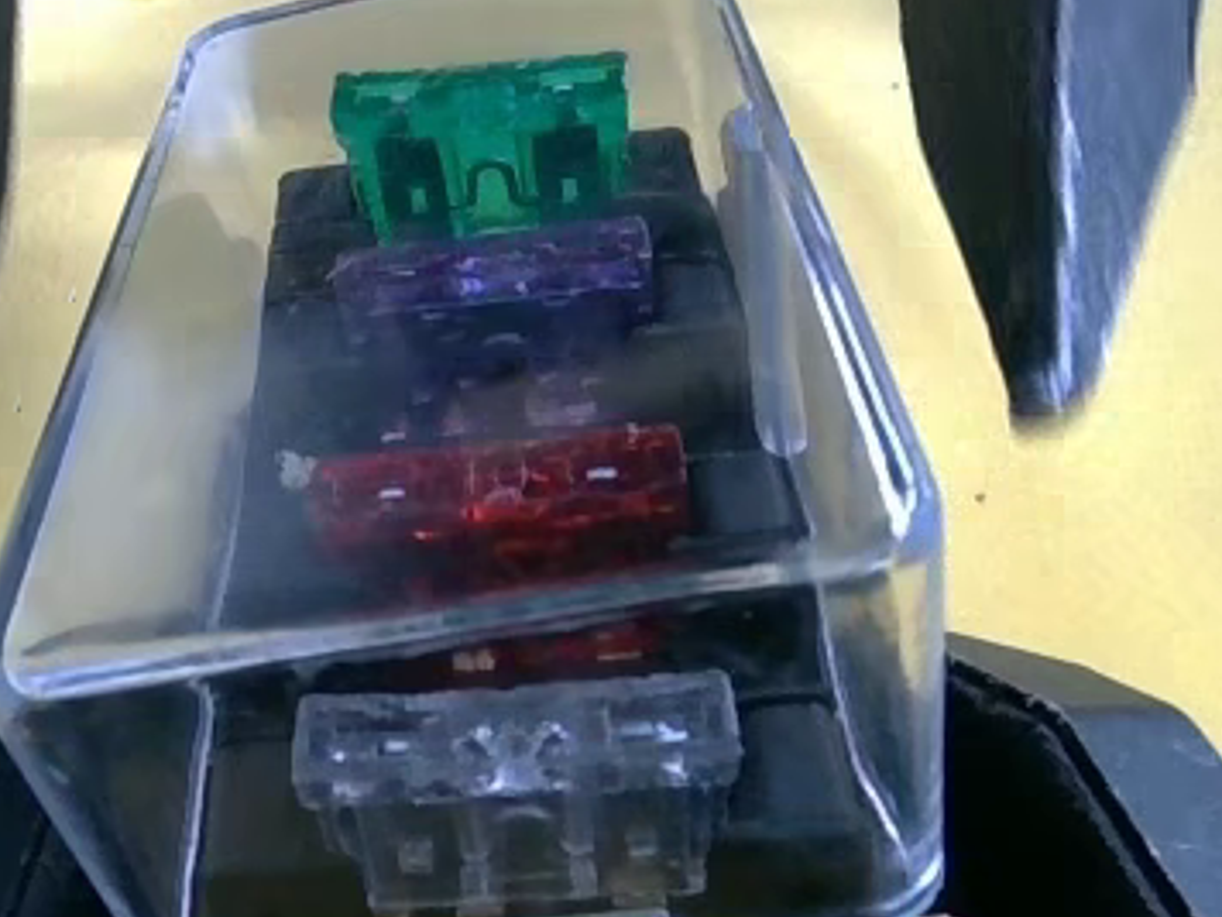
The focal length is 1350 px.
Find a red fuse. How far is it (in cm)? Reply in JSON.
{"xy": [561, 506], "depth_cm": 6.6}
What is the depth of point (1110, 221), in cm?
7.5
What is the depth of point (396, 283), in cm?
8.7
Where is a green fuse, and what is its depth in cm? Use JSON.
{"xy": [509, 145], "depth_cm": 9.0}
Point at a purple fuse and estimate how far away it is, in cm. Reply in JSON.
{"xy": [530, 300], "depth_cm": 8.4}
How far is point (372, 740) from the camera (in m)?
0.059
